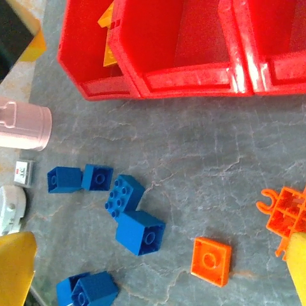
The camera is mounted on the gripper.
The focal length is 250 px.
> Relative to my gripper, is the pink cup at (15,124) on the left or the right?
left
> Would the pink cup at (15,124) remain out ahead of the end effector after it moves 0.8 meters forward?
nope
